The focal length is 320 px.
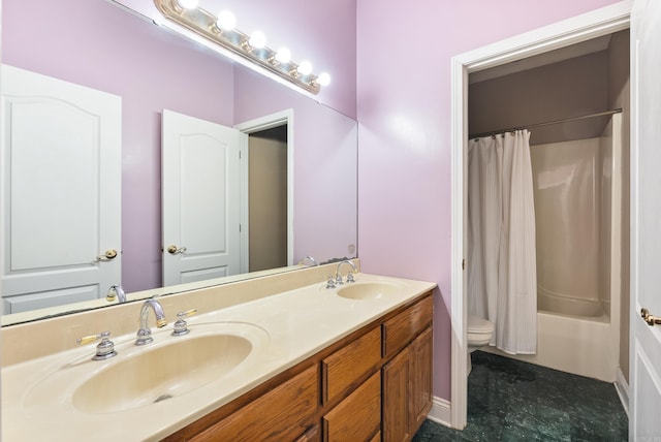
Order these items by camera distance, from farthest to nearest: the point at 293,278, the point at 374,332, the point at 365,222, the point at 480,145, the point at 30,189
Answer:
1. the point at 480,145
2. the point at 365,222
3. the point at 293,278
4. the point at 374,332
5. the point at 30,189

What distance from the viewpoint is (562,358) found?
90.0 inches

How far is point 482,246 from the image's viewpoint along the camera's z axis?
269 cm

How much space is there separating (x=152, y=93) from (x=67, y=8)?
0.31 m

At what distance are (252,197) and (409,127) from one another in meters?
1.02

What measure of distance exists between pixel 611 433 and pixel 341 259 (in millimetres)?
1661

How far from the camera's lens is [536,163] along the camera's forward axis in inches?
118

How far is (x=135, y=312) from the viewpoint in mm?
1056

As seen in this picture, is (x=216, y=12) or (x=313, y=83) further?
(x=313, y=83)

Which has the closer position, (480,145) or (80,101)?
(80,101)

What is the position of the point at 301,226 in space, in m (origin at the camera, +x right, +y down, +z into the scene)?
(-0.17, 0.03, 1.81)

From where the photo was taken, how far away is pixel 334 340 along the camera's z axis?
1.01 metres

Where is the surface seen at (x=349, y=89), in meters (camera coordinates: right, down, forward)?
(0.13, -0.87, 2.10)

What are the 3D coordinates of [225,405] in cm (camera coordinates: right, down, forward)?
(-23, 41, 71)

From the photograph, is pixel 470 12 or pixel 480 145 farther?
pixel 480 145

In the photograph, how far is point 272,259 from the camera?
5.35 feet

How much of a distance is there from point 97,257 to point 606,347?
9.63 ft

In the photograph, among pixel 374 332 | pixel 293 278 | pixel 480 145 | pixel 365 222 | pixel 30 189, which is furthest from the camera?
pixel 480 145

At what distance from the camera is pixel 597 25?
4.55 ft

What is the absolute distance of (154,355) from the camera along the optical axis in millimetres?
938

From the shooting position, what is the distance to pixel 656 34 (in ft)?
3.24

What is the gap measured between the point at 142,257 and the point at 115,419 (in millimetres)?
647

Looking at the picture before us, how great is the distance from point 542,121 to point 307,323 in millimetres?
2945
